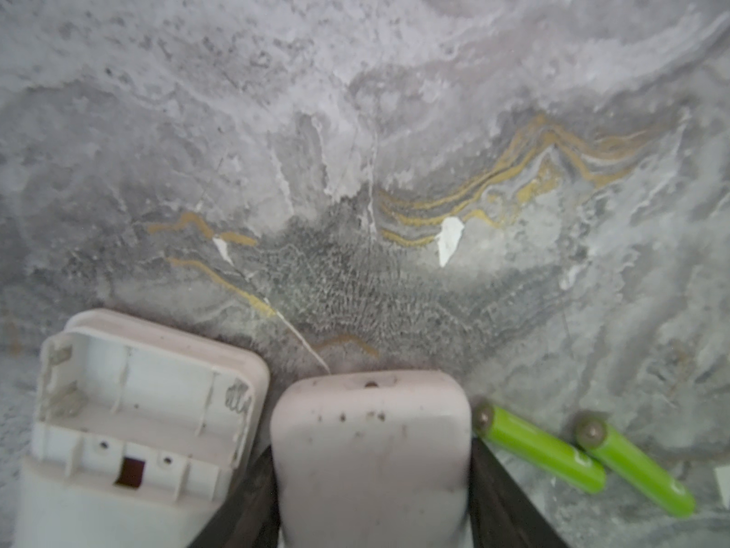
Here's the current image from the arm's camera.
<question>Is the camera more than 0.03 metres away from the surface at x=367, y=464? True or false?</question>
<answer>True.</answer>
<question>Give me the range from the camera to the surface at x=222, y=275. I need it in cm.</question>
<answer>Roughly 8.6 centimetres.</answer>
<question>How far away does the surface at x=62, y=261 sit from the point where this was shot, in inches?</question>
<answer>Roughly 3.3 inches.</answer>
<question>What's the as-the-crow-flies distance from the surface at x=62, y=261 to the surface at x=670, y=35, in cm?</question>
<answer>Roughly 16.8 centimetres.</answer>
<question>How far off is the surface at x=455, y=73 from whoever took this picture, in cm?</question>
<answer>Roughly 7.9 centimetres.</answer>
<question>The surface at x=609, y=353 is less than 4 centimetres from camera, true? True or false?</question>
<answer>False.</answer>
